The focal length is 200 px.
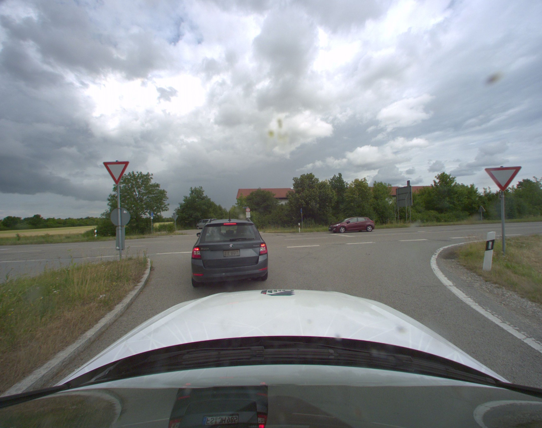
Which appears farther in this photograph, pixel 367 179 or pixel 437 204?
pixel 437 204

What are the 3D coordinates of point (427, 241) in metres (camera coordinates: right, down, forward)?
(7.40, 1.38, 9.79)

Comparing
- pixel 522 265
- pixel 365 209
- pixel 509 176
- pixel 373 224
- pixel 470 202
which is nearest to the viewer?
pixel 522 265

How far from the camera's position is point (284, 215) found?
33101 mm

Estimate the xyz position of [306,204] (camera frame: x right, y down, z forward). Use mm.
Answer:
(4691, -1271, 29790)

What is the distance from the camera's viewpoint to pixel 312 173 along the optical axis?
31733 mm

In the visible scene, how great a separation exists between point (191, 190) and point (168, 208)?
49.8 feet

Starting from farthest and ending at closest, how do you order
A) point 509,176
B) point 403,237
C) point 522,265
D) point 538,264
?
1. point 403,237
2. point 509,176
3. point 538,264
4. point 522,265

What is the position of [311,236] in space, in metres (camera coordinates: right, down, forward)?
(2.86, 1.81, 15.87)

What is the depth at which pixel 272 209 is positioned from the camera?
3640cm

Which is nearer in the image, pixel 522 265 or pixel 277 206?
pixel 522 265

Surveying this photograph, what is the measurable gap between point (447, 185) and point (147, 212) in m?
46.2

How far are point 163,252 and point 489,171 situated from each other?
12587mm

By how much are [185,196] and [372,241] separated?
42.7 m

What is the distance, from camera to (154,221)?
91.9 feet

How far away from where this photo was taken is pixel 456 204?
110 ft

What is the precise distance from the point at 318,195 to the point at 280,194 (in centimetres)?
2185

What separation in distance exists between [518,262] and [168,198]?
33.5 m

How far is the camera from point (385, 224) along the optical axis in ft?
81.9

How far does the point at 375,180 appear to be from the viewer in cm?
3961

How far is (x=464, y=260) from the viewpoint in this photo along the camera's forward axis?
5.75 meters

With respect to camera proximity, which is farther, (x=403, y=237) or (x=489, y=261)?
(x=403, y=237)

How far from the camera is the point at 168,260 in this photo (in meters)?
7.43
